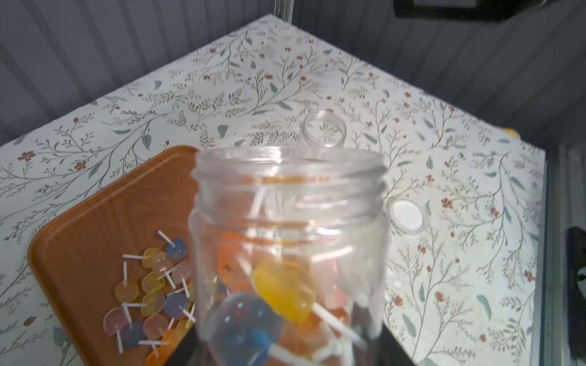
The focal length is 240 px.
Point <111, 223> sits 289 millimetres from the camera.
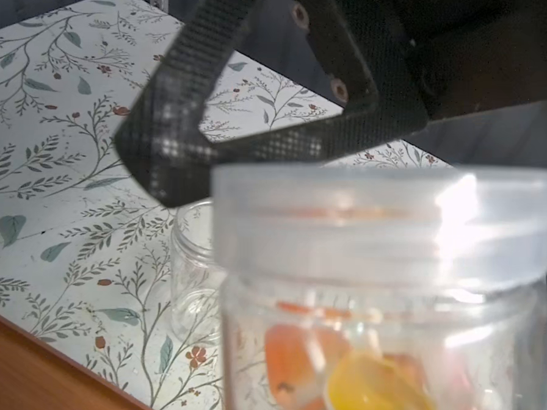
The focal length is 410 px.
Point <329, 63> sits 109 millimetres from the camera.
